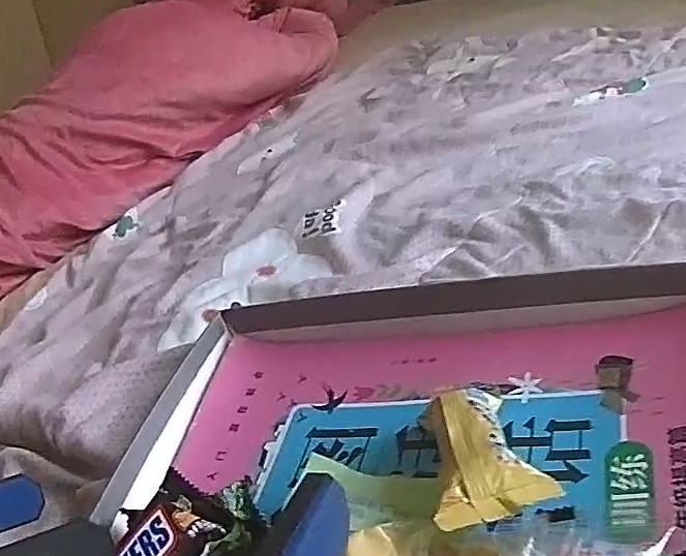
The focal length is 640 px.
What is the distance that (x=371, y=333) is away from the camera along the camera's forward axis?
1.159 feet

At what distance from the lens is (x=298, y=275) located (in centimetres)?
45.7

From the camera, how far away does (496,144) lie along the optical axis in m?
0.582

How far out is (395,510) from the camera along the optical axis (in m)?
0.210

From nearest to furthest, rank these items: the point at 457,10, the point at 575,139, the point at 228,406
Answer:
the point at 228,406
the point at 575,139
the point at 457,10

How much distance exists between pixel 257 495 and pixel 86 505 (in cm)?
10.7

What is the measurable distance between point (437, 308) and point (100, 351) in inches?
10.36

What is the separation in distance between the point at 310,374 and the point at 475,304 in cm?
9.8

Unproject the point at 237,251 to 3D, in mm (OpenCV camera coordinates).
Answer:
(-83, -21, 494)

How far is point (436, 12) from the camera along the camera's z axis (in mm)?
1577

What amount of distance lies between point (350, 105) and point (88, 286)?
428 mm

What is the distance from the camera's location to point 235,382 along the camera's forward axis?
359mm

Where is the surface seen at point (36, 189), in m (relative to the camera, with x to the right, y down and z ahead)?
(-0.382, -0.109, 0.711)

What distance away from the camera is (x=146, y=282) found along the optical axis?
1.747 ft

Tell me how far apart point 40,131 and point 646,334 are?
72.1cm

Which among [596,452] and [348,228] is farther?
[348,228]

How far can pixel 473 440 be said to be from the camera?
7.90 inches

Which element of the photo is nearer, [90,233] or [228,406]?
[228,406]

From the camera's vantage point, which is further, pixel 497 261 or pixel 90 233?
pixel 90 233

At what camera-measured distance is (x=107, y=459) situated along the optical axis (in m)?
0.319

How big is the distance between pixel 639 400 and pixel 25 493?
0.262 m

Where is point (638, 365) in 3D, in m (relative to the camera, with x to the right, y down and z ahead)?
(0.134, 0.040, 0.265)

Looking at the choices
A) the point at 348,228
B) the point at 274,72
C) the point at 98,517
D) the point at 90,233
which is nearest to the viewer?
the point at 98,517
